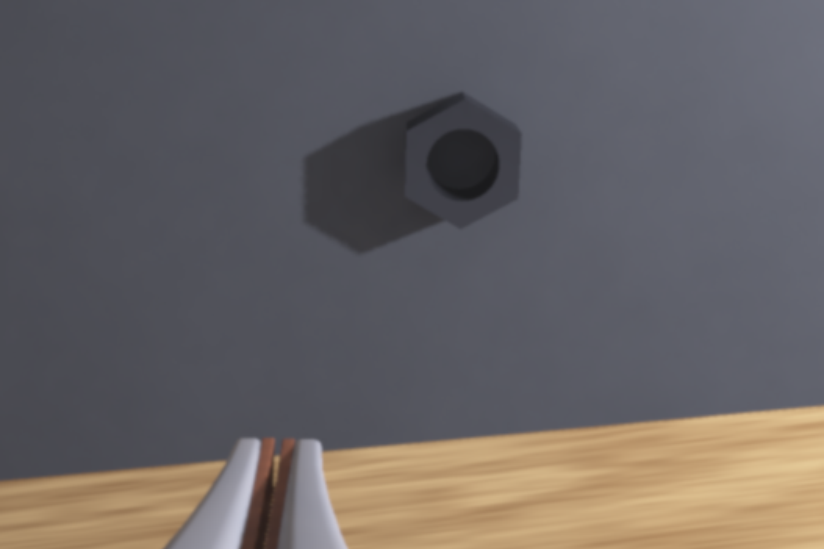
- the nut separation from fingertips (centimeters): 25.8
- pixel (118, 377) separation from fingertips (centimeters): 30.1
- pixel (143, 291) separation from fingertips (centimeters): 28.9
